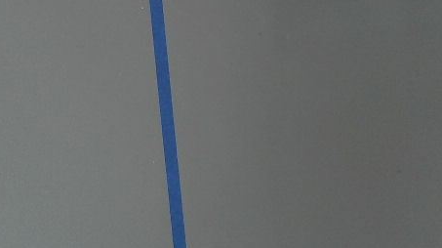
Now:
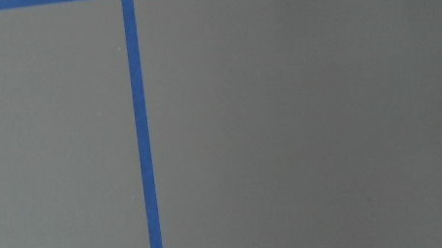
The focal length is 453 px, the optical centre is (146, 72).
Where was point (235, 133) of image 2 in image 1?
[261, 99]
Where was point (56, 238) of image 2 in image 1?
[72, 204]
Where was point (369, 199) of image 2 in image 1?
[396, 170]
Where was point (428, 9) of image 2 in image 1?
out of view
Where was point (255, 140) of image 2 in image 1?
[281, 106]
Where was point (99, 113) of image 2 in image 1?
[119, 75]
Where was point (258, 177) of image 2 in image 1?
[283, 145]
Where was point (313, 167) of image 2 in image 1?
[340, 136]
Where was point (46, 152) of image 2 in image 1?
[63, 115]
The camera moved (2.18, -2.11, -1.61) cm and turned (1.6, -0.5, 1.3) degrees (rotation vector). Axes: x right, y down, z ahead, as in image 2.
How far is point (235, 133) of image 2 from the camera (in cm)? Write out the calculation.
In image 1: (261, 99)
Lens distortion: small
Corrected for the turn = (261, 99) rotated by (-1.6, 0.5, -1.3) degrees = (266, 109)
Shift in x = 266 - 235 = 31 px
Pixels from centre = 266 - 146 = 120 px
Depth = (focal length * move right - pixels from centre * move ahead) / shift = (453 * 2.18 - 120 * (-1.61)) / 31 = (987.54 - (-193.2)) / 31 = 1180.74 / 31 = 38.1 cm
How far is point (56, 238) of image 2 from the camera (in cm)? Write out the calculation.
In image 1: (72, 204)
Lens distortion: small
Corrected for the turn = (72, 204) rotated by (-1.6, 0.5, -1.3) degrees = (79, 219)
Shift in x = 79 - 56 = 23 px
Pixels from centre = 79 - 146 = -67 px
Depth = (focal length * move right - pixels from centre * move ahead) / shift = (453 * 2.18 - (-67) * (-1.61)) / 23 = (987.54 - 107.87) / 23 = 879.67 / 23 = 38.2 cm
